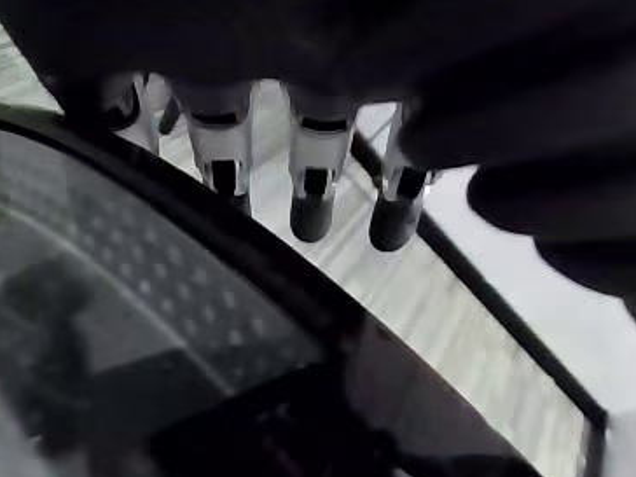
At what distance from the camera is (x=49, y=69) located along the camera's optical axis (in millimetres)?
87

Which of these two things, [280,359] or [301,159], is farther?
[301,159]

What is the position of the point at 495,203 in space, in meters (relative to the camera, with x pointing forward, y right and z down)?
(0.068, 0.023, -0.004)

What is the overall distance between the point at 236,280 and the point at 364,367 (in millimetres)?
22

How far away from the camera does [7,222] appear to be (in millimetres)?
100

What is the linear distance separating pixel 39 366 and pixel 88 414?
0.014 metres

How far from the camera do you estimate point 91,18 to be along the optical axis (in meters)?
0.069

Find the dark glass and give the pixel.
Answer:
(194, 449)

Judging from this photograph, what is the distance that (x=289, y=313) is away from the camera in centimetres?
7.3

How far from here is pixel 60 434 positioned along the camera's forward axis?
7.8cm

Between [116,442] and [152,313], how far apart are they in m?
0.020

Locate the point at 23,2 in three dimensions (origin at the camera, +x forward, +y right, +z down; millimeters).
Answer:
(75, -39, -30)

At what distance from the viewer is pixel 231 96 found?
10.6cm

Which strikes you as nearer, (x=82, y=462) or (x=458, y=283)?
(x=82, y=462)

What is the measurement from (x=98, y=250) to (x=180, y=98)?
0.112 ft

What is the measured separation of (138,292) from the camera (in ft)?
0.272

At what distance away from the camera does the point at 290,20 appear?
0.061 m

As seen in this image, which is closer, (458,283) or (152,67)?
(152,67)
